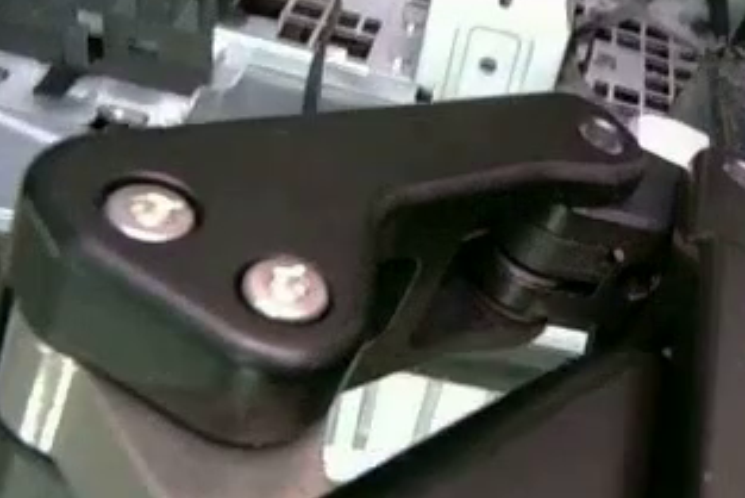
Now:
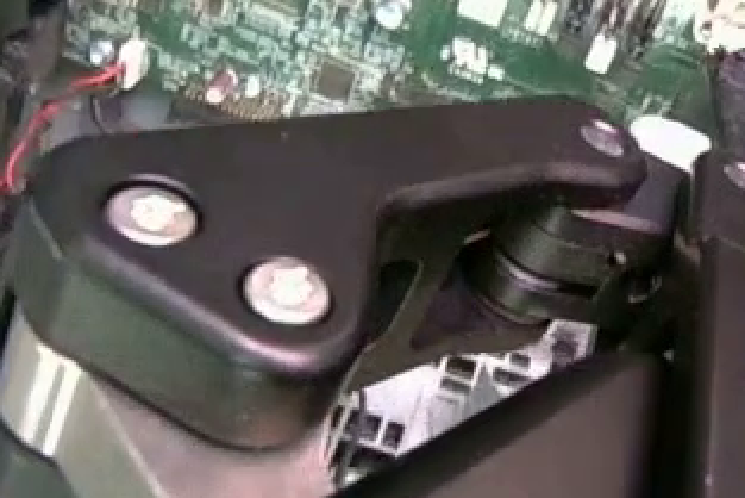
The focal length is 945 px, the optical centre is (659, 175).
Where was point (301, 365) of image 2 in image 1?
on the gripper
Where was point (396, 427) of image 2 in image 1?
[373, 23]
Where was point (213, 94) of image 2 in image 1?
out of view
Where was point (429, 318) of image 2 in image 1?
on the gripper
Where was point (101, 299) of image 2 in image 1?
on the gripper
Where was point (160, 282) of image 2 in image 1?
on the gripper
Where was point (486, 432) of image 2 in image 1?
on the gripper
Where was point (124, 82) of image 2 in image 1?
out of view
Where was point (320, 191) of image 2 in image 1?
on the gripper
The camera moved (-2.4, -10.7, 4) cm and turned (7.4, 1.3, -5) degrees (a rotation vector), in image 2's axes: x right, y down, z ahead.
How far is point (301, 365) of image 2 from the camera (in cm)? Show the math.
Match in image 1: it moves with the camera, so can't triangulate
Depth ≈ 6.6 cm
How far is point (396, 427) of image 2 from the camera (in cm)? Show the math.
Match in image 1: (373, 23)
Lens distortion: small
Corrected for the turn = (373, 23) rotated by (-7.4, -1.3, 5) degrees = (363, 121)
Disparity in y = 121 - 427 = -306 px
Pixels from centre = 121 - 175 = -54 px
Depth = (focal length · move down - pixels from centre · move ahead) / disparity = (945 · (-10.7) - (-54) · 4) / (-306) = (-10111.5 - (-216)) / (-306) = -9895.5 / (-306) = 32.3 cm
